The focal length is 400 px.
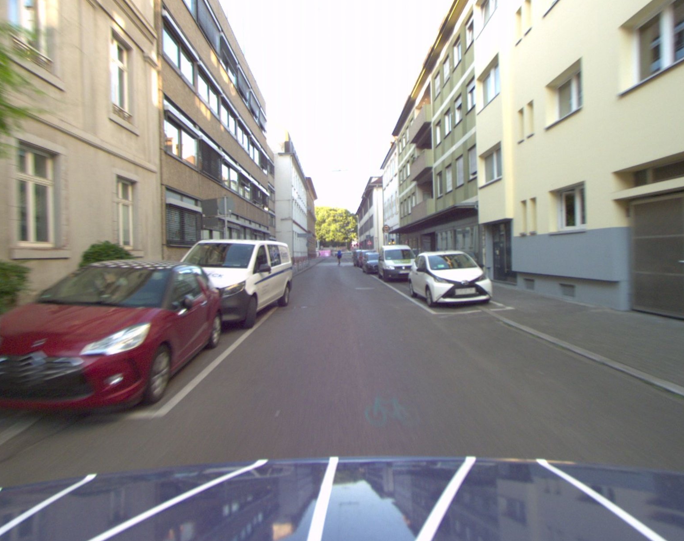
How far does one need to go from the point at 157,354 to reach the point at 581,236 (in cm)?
951

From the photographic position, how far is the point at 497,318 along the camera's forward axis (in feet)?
30.7

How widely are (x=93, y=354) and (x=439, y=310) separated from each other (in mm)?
8886

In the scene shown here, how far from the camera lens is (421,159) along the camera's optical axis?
2569 centimetres

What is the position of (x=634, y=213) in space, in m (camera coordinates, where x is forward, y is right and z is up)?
(8.35, 5.98, 1.18)

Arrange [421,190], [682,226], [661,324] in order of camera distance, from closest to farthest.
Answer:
[682,226] < [661,324] < [421,190]

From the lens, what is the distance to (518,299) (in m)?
11.8

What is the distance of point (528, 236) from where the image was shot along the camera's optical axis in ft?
40.6

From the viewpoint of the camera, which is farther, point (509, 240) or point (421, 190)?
point (421, 190)

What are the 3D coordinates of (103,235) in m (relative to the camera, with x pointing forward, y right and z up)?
(9.52, -5.72, 0.84)

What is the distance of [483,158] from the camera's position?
15607 mm

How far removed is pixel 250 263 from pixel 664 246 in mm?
8108

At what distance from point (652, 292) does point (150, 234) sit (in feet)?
40.8

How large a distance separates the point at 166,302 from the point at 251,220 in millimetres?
21934

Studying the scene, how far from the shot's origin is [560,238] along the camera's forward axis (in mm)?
10590

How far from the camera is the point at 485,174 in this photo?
15598mm

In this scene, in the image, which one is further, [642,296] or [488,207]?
[488,207]

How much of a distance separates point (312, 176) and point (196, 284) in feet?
246

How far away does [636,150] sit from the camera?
7.81 metres

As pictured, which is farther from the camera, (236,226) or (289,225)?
(289,225)

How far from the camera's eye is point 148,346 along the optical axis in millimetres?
4122

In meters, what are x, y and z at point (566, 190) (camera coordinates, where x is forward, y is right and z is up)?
(10.35, 5.69, 2.04)

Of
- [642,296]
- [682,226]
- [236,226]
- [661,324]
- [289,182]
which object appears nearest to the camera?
[682,226]
